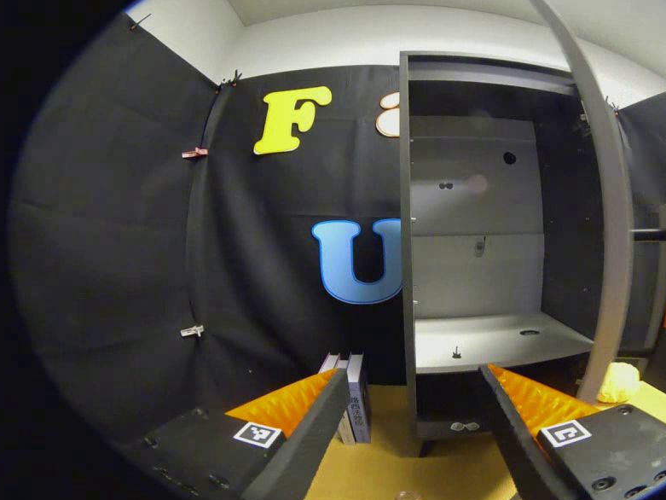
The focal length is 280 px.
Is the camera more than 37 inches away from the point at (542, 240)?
Nope.
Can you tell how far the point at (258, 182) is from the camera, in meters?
Roughly 0.937 meters.
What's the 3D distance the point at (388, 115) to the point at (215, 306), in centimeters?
Straight line: 102.3 centimeters.
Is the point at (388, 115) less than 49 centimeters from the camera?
Nope.
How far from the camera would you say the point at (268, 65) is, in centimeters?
About 96.1 centimeters from the camera.
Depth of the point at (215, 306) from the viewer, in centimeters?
99.2 centimeters, roughly.
